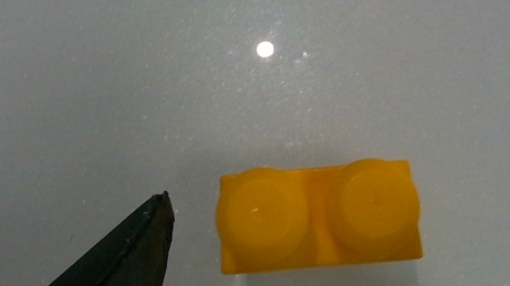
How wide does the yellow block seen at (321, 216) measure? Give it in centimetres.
3.0 cm
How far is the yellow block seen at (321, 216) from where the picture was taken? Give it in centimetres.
13.7 cm
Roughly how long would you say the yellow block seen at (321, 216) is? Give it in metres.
0.060 m
